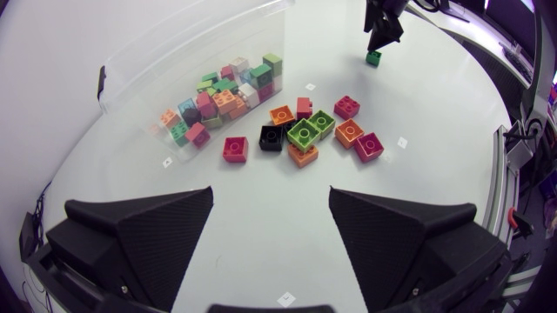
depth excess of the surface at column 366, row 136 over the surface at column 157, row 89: 0.071 metres
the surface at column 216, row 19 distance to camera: 0.327 metres
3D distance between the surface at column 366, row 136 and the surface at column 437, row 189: 0.148 metres
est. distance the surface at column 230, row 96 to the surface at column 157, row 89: 0.117 metres
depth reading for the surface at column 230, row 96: 0.285 metres
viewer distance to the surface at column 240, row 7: 0.311 metres
